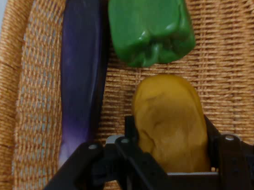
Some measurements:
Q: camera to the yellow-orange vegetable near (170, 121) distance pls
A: Roughly 169 mm
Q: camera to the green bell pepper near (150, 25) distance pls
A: Roughly 205 mm
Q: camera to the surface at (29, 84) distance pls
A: Roughly 247 mm
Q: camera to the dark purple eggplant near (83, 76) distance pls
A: Roughly 237 mm
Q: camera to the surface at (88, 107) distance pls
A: Roughly 233 mm
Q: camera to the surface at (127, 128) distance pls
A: Roughly 170 mm
